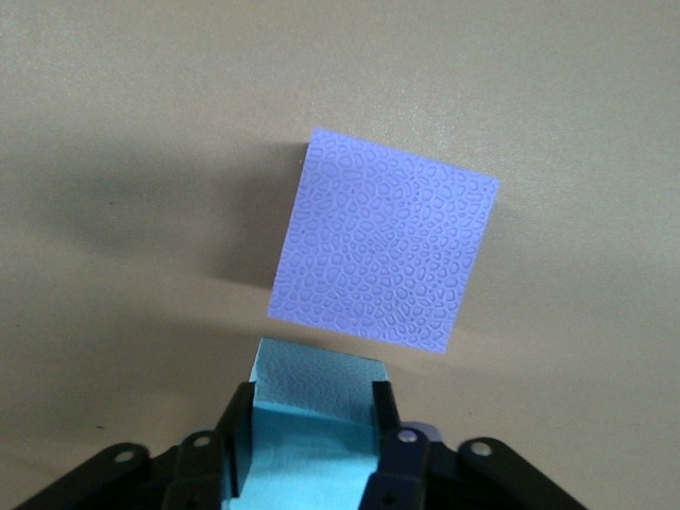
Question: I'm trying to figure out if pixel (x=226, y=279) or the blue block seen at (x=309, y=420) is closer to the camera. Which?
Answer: blue block seen at (x=309, y=420)

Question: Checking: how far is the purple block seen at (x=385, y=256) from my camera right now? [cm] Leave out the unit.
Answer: 12.1

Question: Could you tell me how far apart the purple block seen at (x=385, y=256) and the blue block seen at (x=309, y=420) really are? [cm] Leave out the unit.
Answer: 6.2

